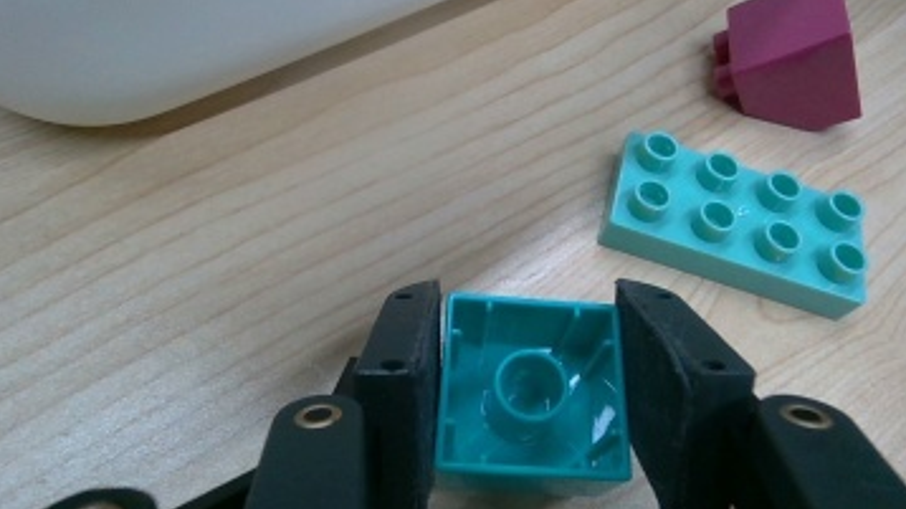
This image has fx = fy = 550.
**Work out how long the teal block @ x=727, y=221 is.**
6.2 cm.

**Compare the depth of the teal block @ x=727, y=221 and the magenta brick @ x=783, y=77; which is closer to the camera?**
The teal block.

